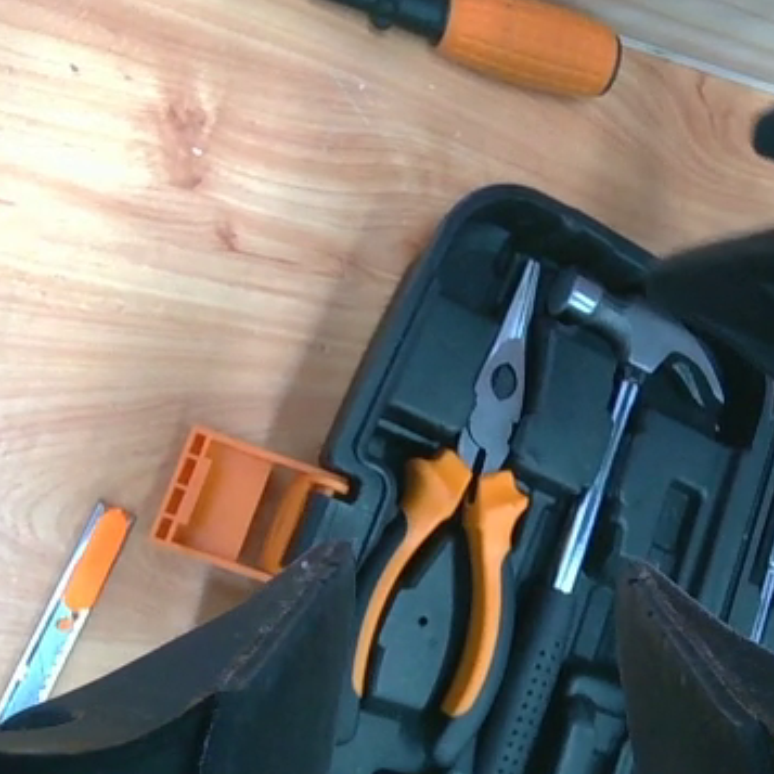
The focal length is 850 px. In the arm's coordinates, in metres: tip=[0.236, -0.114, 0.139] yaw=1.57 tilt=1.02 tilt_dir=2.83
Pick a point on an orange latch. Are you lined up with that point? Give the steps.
Orange latch: at (239, 497)
Going straight down, the gripper lands at: (299, 549)
Error right in the picture ~ -0.019 m
Error up in the picture ~ 0.015 m
Picture right, in the arm's axes = (cos(yaw), sin(yaw)) = (cos(1.57), sin(1.57)) = (0.001, 1.000)
Picture up, in the arm's axes = (-sin(yaw), cos(yaw)) = (-1.000, 0.001)
Move = error right * picture right + error up * picture up = -0.019 * (0.001, 1.000) + 0.015 * (-1.000, 0.001) = (-0.015, -0.019) m
Goal = tip + move = (0.236, -0.114) + (-0.015, -0.019) = (0.221, -0.133) m
Length of the move = sqrt((-0.015)**2 + (-0.019)**2) = 0.024 m
Lined up (within 0.02 m)? 0.024 >= 0.02, so no
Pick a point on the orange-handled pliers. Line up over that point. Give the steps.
Orange-handled pliers: at (469, 475)
Going straight down, the gripper lands at: (299, 549)
Error right in the picture ~ 0.047 m
Error up in the picture ~ 0.024 m
Picture right, in the arm's axes = (cos(yaw), sin(yaw)) = (cos(1.57), sin(1.57)) = (0.001, 1.000)
Picture up, in the arm's axes = (-sin(yaw), cos(yaw)) = (-1.000, 0.001)
Move = error right * picture right + error up * picture up = 0.047 * (0.001, 1.000) + 0.024 * (-1.000, 0.001) = (-0.024, 0.047) m
Goal = tip + move = (0.236, -0.114) + (-0.024, 0.047) = (0.212, -0.067) m
Length of the move = sqrt((-0.024)**2 + 0.047**2) = 0.053 m
Lined up already (within 0.02 m)? 0.053 >= 0.02, so no
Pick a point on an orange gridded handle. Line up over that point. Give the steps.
Orange gridded handle: at (527, 42)
Going straight down, the gripper lands at: (299, 549)
Error right in the picture ~ 0.061 m
Error up in the picture ~ 0.167 m
Picture right, in the arm's axes = (cos(yaw), sin(yaw)) = (cos(1.57), sin(1.57)) = (0.001, 1.000)
Picture up, in the arm's axes = (-sin(yaw), cos(yaw)) = (-1.000, 0.001)
Move = error right * picture right + error up * picture up = 0.061 * (0.001, 1.000) + 0.167 * (-1.000, 0.001) = (-0.167, 0.061) m
Goal = tip + move = (0.236, -0.114) + (-0.167, 0.061) = (0.069, -0.053) m
Length of the move = sqrt((-0.167)**2 + 0.061**2) = 0.178 m
Lined up already (within 0.02 m)? 0.178 >= 0.02, so no
